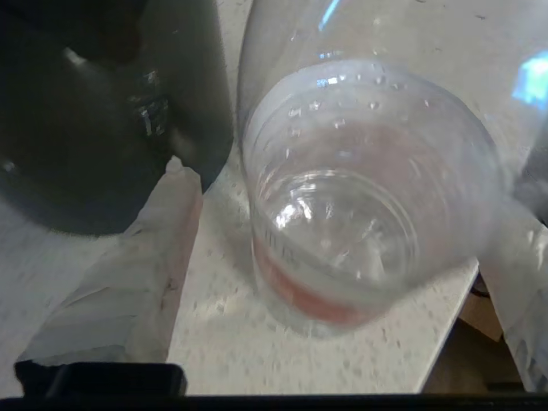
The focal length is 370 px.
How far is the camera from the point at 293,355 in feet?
0.49

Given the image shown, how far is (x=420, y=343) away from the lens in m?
0.15

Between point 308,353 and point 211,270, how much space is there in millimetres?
54

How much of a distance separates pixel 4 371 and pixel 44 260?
43 mm

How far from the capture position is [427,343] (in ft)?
0.51

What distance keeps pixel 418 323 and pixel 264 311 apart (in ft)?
0.22

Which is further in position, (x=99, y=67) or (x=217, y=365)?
(x=217, y=365)

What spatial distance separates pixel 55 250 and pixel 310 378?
0.12 metres

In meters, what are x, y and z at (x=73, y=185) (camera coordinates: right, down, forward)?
(-0.071, -0.007, 0.136)

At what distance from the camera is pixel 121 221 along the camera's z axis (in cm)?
16.2

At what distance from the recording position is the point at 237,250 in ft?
0.55

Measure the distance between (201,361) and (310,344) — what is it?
44 millimetres

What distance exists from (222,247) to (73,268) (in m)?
0.06

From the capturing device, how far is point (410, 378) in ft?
0.49

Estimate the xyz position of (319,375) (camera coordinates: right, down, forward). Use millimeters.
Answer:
(19, 69, 146)

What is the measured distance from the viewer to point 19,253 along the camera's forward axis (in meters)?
0.16

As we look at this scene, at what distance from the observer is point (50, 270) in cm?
16.0

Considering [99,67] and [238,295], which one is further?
[238,295]

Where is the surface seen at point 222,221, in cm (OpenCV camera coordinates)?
(-2.3, 0.7, 17.1)

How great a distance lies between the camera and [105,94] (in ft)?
0.37
